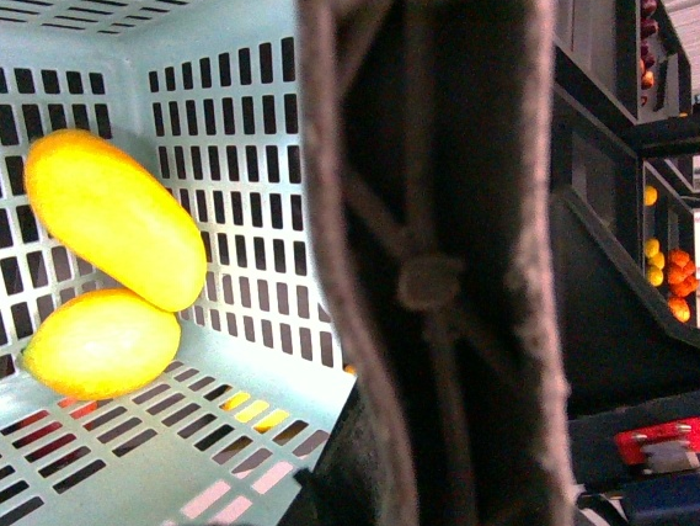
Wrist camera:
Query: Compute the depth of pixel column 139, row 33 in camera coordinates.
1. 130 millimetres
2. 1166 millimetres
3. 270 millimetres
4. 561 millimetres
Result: 3
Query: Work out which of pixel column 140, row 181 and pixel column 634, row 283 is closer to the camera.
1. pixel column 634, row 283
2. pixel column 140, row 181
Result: 1
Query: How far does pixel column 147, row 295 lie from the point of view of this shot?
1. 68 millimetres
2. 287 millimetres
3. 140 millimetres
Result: 2
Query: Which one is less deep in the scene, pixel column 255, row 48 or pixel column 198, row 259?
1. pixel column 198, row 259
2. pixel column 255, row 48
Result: 2
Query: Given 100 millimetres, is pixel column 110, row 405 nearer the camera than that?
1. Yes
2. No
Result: 2
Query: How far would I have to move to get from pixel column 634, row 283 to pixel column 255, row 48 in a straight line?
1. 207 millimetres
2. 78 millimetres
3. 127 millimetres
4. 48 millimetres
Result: 1
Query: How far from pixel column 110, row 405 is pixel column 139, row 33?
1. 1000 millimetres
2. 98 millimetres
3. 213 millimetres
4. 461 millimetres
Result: 3
